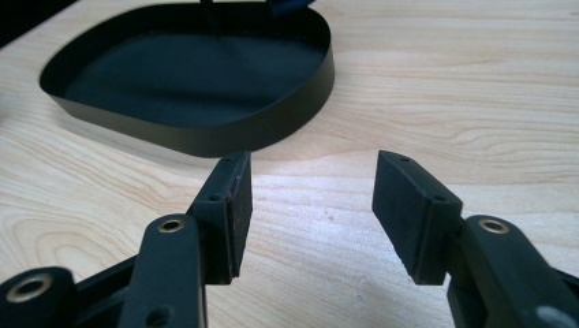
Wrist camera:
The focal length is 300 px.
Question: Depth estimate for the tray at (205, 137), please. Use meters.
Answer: about 0.182 m

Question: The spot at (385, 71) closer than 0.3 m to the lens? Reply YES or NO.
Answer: YES

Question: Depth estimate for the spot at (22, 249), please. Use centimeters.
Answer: about 18.8 cm

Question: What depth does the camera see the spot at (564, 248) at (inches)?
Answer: about 4.9 in

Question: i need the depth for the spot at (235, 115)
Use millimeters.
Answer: about 220 mm

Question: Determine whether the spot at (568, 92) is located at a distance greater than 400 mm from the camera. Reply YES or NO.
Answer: NO

